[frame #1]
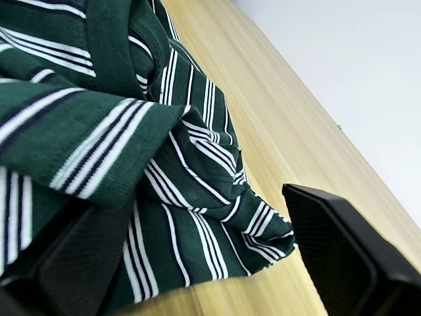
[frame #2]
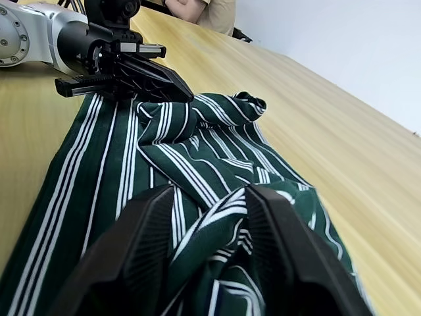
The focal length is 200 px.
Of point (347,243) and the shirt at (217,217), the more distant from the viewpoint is point (347,243).
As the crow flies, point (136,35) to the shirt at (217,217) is 19.5 cm.
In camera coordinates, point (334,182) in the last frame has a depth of 27.5 cm.
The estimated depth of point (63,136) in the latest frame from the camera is 16.6 cm.
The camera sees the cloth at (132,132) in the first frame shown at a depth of 7.4 cm.
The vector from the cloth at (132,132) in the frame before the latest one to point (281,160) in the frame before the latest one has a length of 23.4 cm.
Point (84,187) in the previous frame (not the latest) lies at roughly 6.4 cm from the camera.
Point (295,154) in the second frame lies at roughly 30.1 cm from the camera.
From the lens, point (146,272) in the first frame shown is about 9.9 cm away.
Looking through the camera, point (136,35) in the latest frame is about 19.7 cm away.
